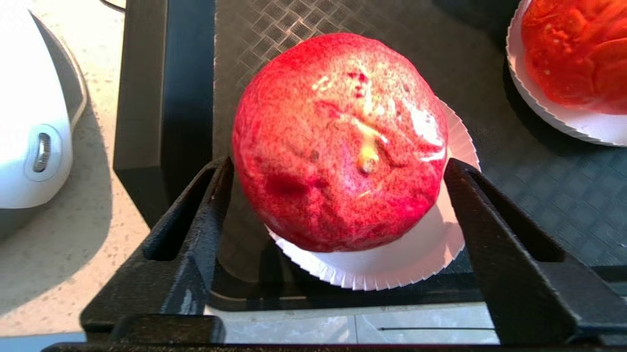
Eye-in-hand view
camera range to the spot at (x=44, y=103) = 15.4 centimeters
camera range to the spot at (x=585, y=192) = 14.1 centimeters
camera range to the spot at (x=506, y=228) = 8.2 centimeters
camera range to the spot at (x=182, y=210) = 9.1 centimeters
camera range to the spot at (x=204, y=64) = 17.1 centimeters
